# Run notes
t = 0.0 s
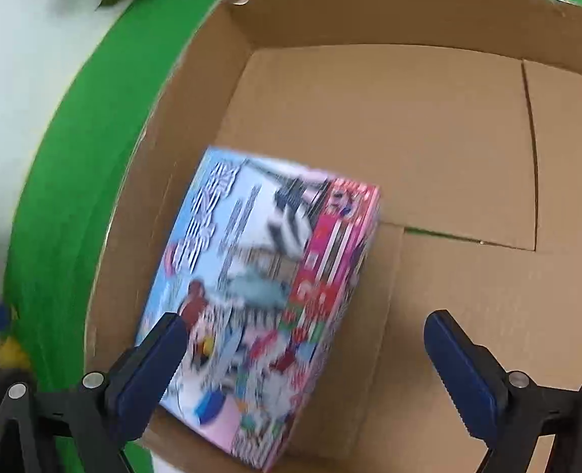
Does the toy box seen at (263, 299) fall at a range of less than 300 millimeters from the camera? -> yes
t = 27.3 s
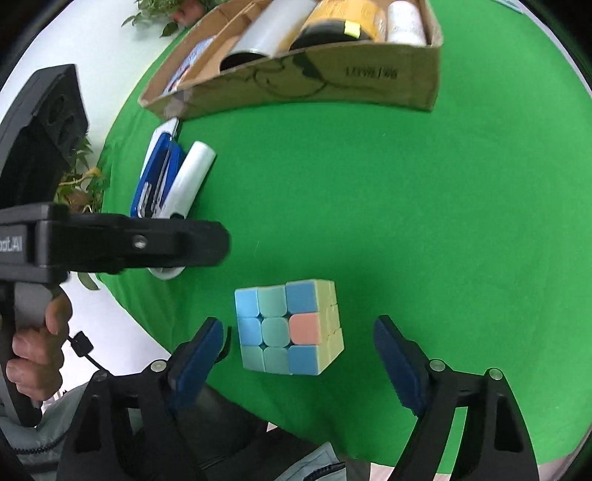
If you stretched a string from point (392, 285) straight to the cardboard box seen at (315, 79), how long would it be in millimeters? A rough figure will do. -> 202 millimeters
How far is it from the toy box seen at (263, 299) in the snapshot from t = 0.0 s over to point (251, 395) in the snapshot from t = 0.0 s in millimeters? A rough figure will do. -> 59 millimeters
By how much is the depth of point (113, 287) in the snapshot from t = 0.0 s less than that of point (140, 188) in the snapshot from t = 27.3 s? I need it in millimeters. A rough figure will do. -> 37 millimeters
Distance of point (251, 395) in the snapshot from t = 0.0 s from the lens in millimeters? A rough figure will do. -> 167 millimeters
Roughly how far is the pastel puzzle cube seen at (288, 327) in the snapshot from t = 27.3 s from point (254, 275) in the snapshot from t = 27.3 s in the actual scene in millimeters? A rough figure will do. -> 90 millimeters
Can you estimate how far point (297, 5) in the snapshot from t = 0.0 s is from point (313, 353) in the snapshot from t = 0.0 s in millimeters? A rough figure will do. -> 265 millimeters
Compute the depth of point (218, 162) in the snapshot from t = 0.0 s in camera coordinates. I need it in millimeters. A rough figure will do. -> 217 millimeters
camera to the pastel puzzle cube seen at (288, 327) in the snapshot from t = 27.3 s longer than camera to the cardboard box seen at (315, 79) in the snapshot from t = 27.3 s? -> no
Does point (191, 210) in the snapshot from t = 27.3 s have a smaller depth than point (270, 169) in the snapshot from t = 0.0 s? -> no
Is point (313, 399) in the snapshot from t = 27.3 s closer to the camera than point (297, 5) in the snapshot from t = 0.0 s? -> yes
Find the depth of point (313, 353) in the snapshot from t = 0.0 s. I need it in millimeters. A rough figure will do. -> 161 millimeters
